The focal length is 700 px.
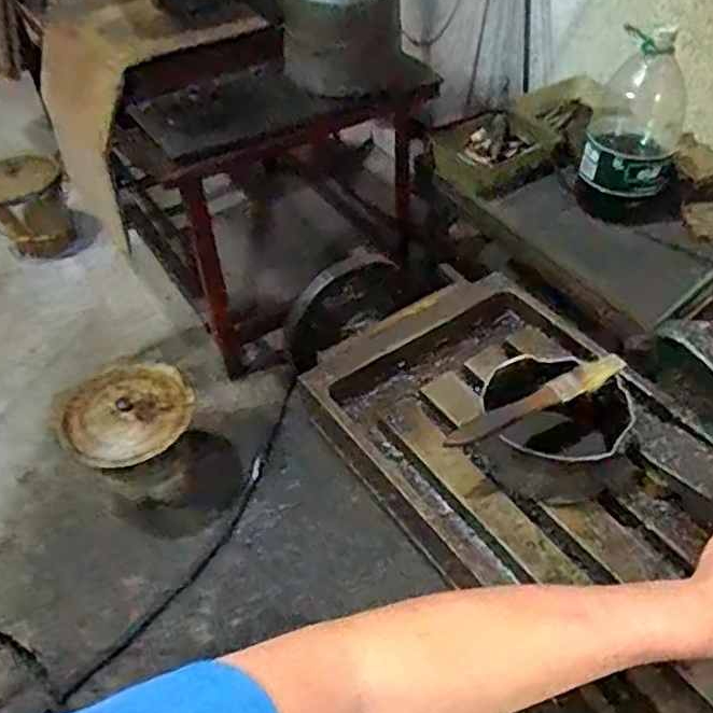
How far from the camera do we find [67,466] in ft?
5.311

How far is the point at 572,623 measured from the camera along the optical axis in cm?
35.6

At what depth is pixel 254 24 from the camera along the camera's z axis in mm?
1530

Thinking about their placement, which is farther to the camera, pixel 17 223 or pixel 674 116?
pixel 17 223

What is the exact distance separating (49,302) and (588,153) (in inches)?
58.63

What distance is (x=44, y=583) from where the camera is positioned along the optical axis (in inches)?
60.24

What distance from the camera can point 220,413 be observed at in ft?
6.118

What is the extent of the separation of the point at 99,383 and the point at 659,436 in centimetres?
121.3

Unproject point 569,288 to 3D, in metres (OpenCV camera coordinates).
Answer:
(0.499, -0.160, 1.628)

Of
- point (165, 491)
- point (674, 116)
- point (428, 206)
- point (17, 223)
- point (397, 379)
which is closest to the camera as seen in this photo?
point (397, 379)

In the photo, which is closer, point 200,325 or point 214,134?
point 214,134

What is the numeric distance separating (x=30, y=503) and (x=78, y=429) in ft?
1.082

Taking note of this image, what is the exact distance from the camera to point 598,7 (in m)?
1.810

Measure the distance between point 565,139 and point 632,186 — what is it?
9.61 inches

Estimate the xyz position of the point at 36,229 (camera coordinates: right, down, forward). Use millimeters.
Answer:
(-942, -373, 2100)

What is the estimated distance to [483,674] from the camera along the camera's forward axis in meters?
0.335

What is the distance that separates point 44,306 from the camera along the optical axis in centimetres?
200.5

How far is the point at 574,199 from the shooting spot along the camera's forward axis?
1544 millimetres

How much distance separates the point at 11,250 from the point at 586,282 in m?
1.607

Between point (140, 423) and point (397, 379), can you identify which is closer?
point (397, 379)

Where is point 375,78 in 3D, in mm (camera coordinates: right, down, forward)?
(39, -566, 1423)

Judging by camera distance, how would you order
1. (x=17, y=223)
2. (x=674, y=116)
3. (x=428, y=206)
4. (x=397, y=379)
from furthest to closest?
(x=17, y=223) → (x=428, y=206) → (x=674, y=116) → (x=397, y=379)

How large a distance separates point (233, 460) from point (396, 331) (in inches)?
39.93
